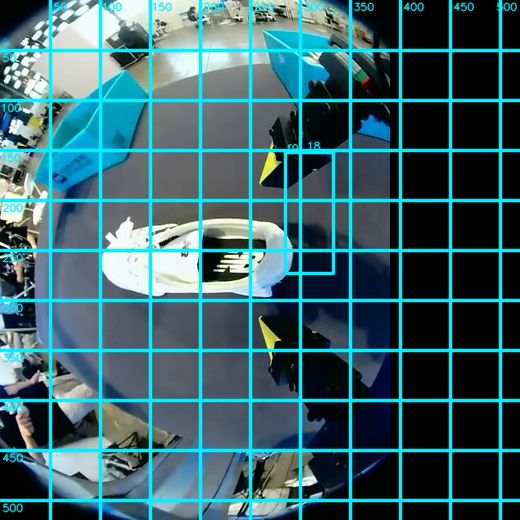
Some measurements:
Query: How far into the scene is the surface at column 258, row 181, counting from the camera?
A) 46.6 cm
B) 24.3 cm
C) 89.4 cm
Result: B) 24.3 cm
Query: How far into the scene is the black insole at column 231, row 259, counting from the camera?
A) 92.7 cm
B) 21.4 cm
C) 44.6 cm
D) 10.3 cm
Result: B) 21.4 cm
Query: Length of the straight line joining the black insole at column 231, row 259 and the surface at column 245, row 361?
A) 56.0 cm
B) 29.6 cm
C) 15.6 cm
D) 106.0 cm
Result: C) 15.6 cm
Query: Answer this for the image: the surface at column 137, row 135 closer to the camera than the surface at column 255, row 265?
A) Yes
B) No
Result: B) No
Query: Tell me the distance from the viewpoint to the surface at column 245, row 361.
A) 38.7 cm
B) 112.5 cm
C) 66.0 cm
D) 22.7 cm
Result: D) 22.7 cm
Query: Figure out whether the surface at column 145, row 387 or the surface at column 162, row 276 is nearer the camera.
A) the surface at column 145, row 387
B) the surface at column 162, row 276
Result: B) the surface at column 162, row 276
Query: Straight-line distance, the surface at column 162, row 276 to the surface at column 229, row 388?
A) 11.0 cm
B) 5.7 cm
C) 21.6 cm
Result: C) 21.6 cm
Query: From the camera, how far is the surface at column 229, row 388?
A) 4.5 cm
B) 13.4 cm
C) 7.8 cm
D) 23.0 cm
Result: D) 23.0 cm
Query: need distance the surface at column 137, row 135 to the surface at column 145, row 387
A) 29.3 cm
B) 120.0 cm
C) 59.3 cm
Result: C) 59.3 cm
